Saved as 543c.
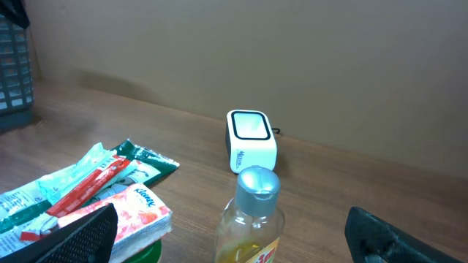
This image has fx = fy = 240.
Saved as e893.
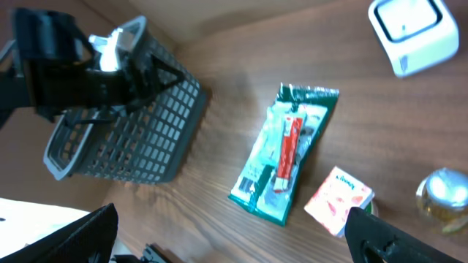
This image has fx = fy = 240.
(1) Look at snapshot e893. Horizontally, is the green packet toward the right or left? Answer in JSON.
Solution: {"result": "right"}
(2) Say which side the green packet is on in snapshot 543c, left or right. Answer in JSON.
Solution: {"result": "left"}
